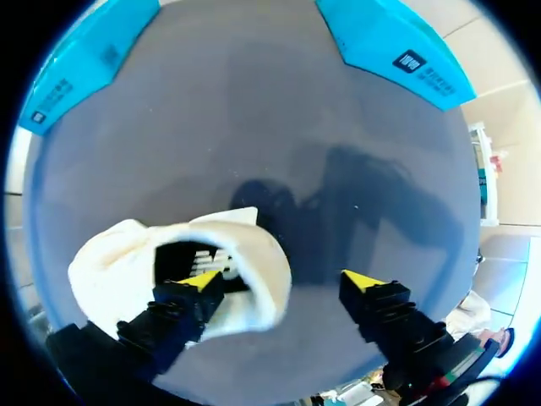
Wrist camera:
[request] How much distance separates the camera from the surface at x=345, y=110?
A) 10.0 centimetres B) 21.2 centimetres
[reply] B
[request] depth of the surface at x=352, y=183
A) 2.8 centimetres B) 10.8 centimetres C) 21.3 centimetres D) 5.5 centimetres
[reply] C
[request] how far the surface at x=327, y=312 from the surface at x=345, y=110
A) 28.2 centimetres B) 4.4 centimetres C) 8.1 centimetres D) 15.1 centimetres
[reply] A
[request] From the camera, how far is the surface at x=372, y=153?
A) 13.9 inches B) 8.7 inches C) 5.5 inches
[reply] B
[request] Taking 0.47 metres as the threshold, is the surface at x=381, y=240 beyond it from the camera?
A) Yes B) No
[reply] B
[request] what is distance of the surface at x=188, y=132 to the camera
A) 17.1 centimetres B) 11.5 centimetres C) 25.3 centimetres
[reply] A
